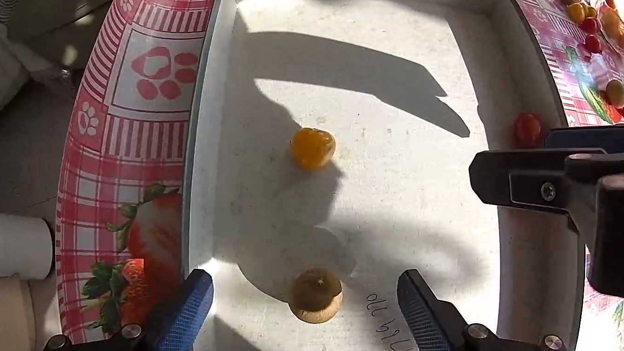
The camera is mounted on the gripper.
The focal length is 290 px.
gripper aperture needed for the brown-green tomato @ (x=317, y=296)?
0.024m
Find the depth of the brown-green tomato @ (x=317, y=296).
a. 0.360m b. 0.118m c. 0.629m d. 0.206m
b. 0.118m
